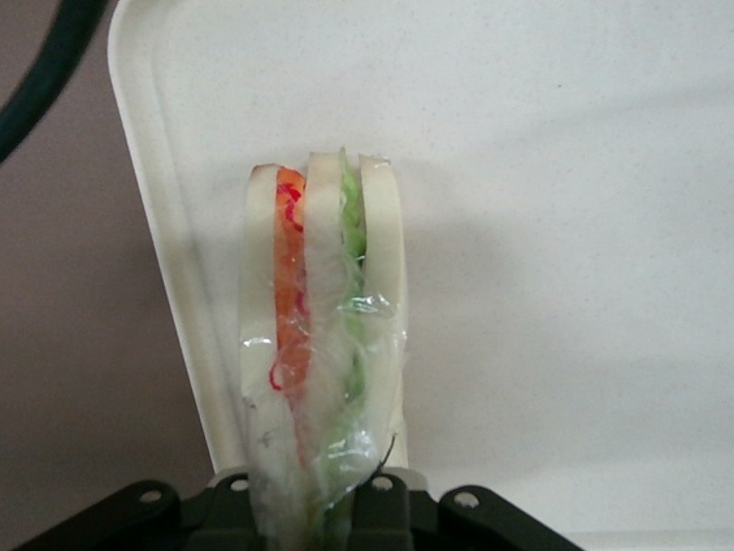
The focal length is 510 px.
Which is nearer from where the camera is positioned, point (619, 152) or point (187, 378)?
point (619, 152)

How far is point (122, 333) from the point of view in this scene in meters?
0.225

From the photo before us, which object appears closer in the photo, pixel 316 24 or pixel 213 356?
pixel 316 24

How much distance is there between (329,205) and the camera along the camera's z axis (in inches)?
6.02

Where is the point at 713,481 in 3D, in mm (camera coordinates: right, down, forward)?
(144, 85, 206)

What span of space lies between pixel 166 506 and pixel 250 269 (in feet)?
0.211

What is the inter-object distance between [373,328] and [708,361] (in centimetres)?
14.4

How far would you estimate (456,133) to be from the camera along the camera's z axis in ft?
0.600

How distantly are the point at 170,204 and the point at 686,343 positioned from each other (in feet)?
0.685

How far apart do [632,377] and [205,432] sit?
0.596 ft

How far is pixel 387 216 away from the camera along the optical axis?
15.5cm

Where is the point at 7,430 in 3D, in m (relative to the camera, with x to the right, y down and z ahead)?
(-0.179, 0.077, 0.249)

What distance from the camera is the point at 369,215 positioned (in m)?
0.155

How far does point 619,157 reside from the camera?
0.178 m

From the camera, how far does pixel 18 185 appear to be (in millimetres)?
213

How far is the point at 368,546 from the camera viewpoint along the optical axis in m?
0.089

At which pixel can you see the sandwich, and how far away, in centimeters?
[324,355], 12.9 centimeters
